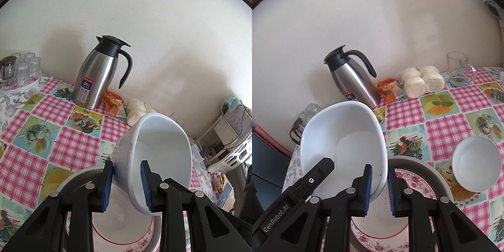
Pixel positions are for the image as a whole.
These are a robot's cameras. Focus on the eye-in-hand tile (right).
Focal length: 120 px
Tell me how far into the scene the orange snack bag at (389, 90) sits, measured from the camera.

The orange snack bag at (389, 90) lies at roughly 43.7 cm from the camera.

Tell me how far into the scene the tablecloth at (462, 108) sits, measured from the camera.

The tablecloth at (462, 108) lies at roughly 29.5 cm from the camera.

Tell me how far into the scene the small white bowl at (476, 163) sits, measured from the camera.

The small white bowl at (476, 163) lies at roughly 17.9 cm from the camera.

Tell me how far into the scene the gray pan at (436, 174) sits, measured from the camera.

The gray pan at (436, 174) lies at roughly 18.0 cm from the camera.

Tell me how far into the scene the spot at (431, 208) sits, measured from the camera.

The spot at (431, 208) lies at roughly 5.7 cm from the camera.

